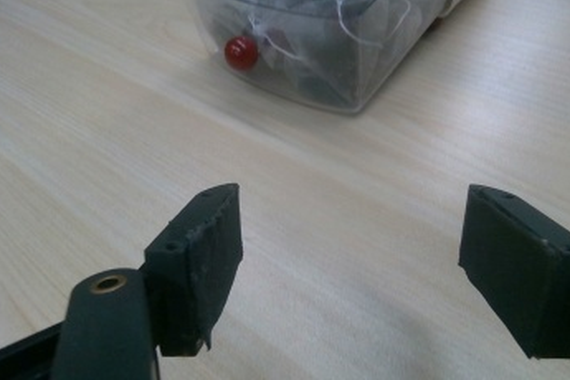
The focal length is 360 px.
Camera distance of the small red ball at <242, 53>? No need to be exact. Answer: about 7 in
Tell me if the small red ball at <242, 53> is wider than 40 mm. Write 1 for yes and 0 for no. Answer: 0
